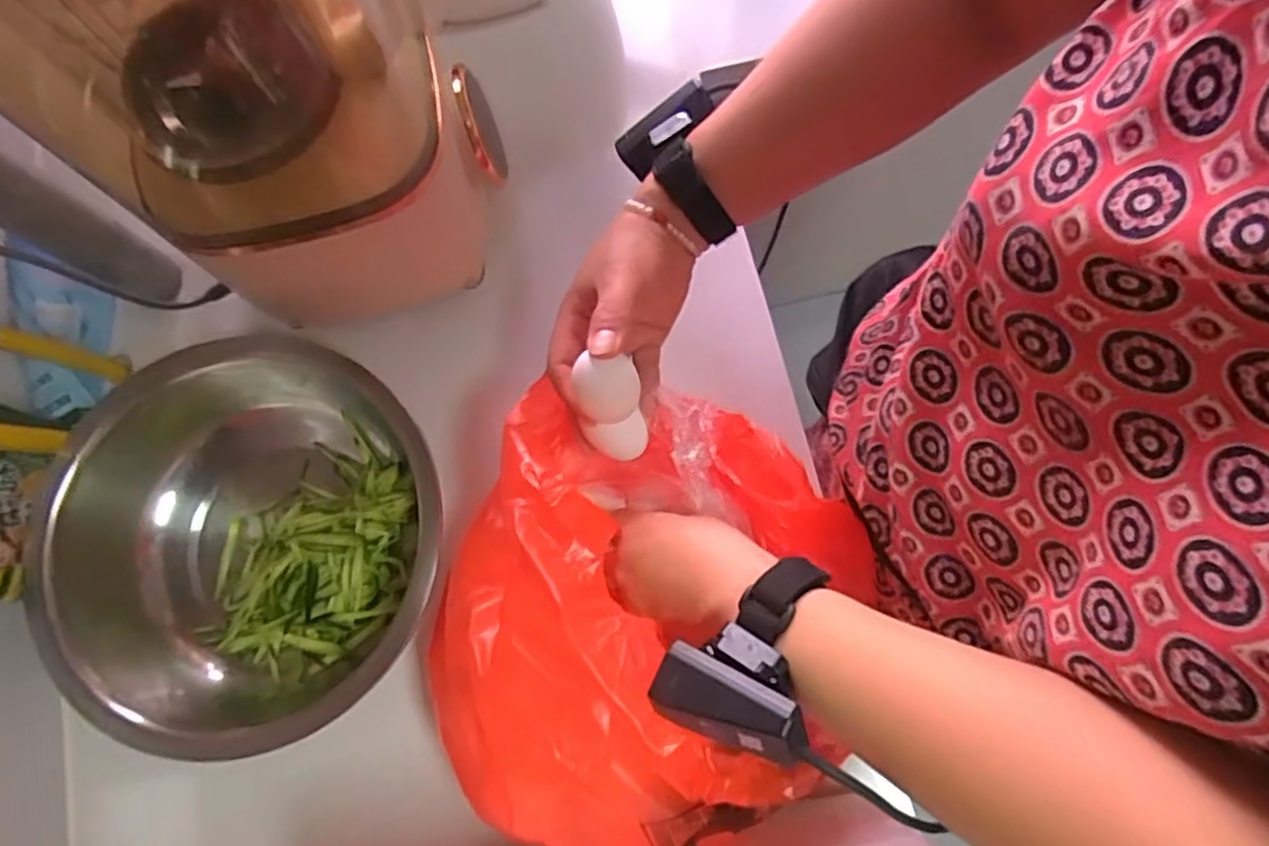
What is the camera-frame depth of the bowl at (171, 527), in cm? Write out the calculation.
Opposite edges: (231, 337), (231, 761)
Actual span parallel to the image plane ≈ 31.4 cm
Apparent span = 761 - 337 = 424 px
Focal length ≈ 690 px
Depth = focal length * actual span / apparent span = 690 * 31.4 / 424 = 51.1 cm
